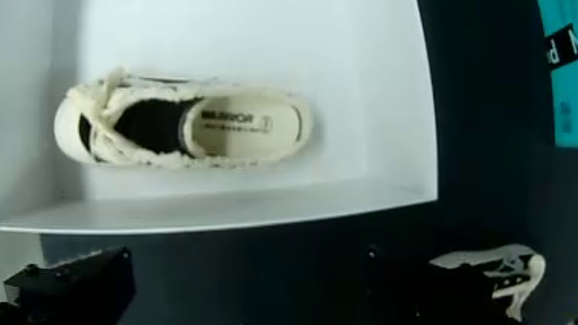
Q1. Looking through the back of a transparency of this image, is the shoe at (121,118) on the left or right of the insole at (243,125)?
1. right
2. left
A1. 1

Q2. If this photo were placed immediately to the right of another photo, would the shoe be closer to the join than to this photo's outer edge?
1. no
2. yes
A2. 2

